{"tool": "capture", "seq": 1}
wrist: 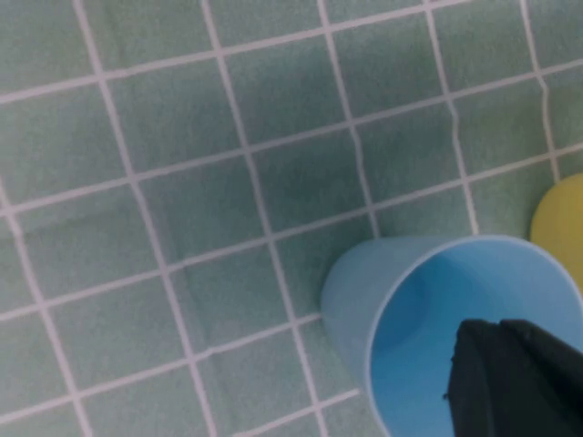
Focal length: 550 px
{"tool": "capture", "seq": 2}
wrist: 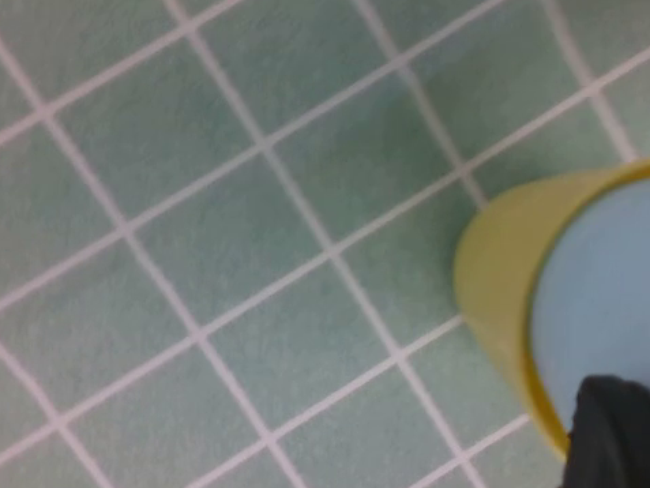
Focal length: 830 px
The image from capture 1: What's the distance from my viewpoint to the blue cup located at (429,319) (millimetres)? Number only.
276
